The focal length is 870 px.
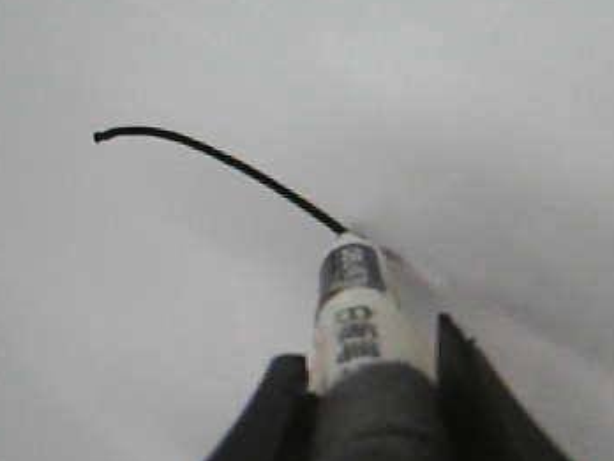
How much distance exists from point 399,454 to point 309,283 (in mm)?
135

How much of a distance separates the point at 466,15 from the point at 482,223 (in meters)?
0.043

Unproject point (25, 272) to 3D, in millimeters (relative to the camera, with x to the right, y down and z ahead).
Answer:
(-100, 15, 321)

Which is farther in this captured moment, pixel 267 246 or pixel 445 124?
pixel 267 246

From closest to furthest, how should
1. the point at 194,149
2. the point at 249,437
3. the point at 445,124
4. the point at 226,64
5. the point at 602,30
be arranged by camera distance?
the point at 249,437 → the point at 602,30 → the point at 445,124 → the point at 226,64 → the point at 194,149

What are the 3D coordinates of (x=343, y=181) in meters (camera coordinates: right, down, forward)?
(0.008, -0.011, 0.199)

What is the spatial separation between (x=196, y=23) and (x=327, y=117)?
43 millimetres

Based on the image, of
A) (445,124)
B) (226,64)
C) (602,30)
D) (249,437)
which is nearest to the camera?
(249,437)

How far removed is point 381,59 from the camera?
0.178 meters

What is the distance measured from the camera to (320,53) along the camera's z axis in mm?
189

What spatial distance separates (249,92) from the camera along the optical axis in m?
0.208

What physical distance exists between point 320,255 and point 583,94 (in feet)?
0.273

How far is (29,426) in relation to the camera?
1.207ft

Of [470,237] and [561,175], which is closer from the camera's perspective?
[561,175]

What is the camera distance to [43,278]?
313 millimetres

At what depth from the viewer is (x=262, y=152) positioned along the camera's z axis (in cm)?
21.3

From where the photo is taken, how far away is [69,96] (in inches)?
10.21

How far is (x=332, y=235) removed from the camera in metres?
0.208

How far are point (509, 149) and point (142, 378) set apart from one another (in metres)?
0.171

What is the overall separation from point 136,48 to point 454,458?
170 mm

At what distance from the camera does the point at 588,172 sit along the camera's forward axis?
15.7cm

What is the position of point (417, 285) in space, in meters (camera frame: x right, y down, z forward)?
(0.025, 0.012, 0.196)

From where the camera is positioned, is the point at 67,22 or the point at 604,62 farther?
the point at 67,22
